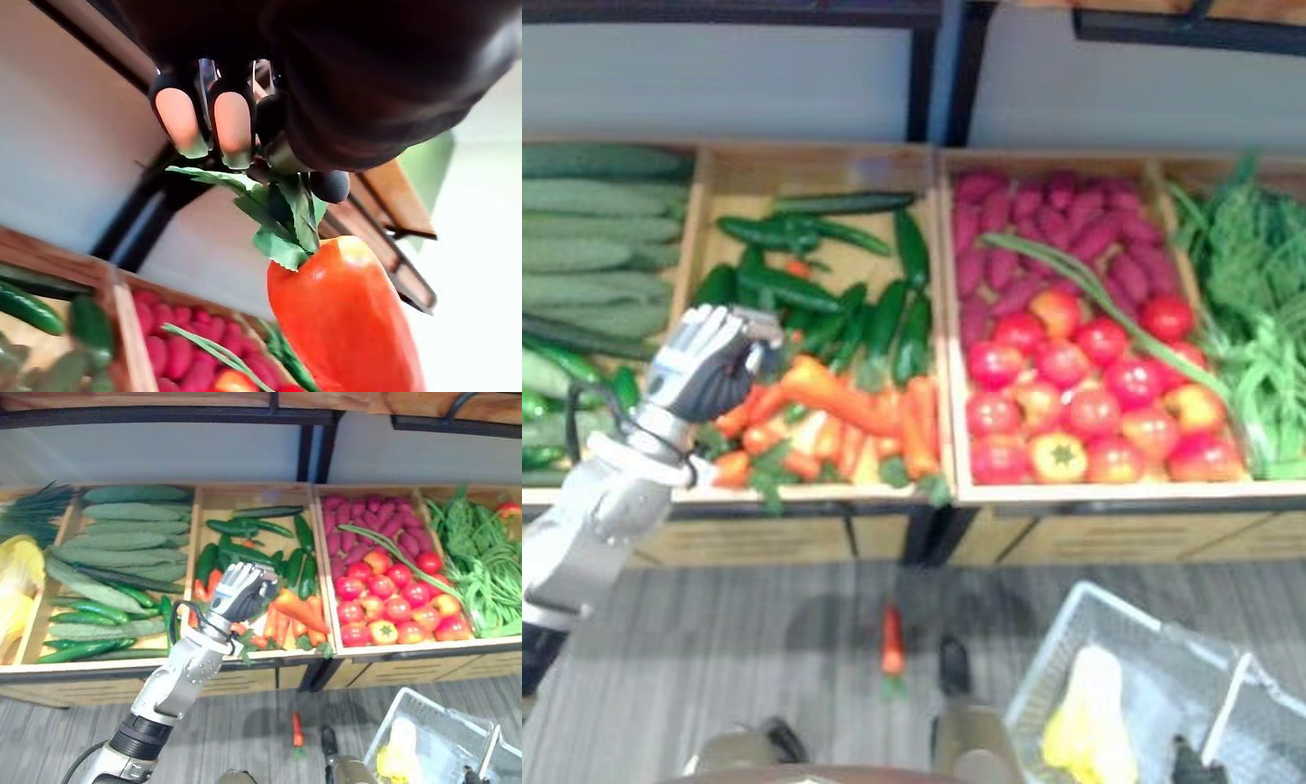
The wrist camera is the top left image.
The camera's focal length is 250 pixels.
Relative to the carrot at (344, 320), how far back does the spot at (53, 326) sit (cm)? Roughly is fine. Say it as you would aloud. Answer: eighteen centimetres
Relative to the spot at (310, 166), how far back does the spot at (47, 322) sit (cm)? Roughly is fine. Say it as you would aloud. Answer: twenty-two centimetres
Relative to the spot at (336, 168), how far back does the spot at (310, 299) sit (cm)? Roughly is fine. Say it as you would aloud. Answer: four centimetres
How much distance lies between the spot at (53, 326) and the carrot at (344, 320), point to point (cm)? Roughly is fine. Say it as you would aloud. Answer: thirty-five centimetres
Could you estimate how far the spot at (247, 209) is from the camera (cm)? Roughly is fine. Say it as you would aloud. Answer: twelve centimetres
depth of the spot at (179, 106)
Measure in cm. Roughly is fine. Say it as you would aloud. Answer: nine centimetres
